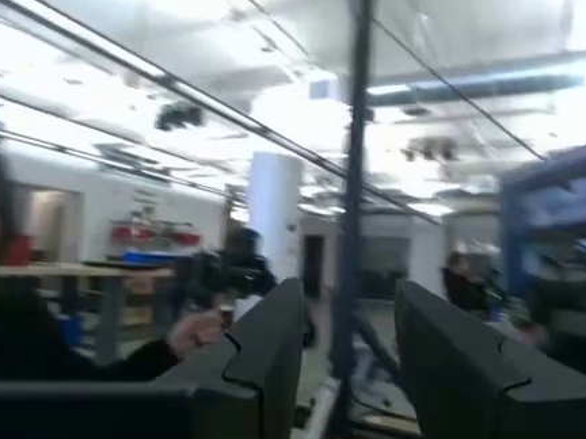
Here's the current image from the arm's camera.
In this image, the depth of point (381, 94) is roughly eleven feet.
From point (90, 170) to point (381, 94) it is ten feet.
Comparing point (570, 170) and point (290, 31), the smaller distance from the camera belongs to point (570, 170).
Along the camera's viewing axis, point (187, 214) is sixteen feet out.
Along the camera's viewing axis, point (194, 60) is eleven feet out.
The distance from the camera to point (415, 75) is eleven feet.
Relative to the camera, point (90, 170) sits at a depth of fifteen feet.
